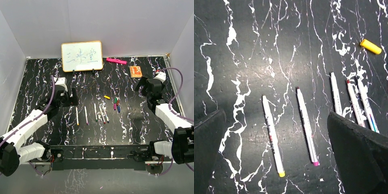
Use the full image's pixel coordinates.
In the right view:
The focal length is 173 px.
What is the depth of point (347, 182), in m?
0.105
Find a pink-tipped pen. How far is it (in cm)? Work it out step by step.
Pixel: (306, 126)
Opposite edges: (298, 87), (315, 165)
Apparent size = sqrt((315 - 298)^2 + (165 - 87)^2) = 80 px
Actual size ≈ 13.1 cm
Distance from the camera = focal length * actual size / apparent size = 173 * 13.1 / 80 = 28.3 cm
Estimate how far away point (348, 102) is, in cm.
30.5
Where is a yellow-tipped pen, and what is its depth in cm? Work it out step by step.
Pixel: (272, 135)
Opposite edges: (263, 95), (282, 177)
Apparent size = sqrt((282 - 263)^2 + (177 - 95)^2) = 84 px
Actual size ≈ 12.9 cm
Distance from the camera = focal length * actual size / apparent size = 173 * 12.9 / 84 = 26.6 cm
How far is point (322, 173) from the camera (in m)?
0.291
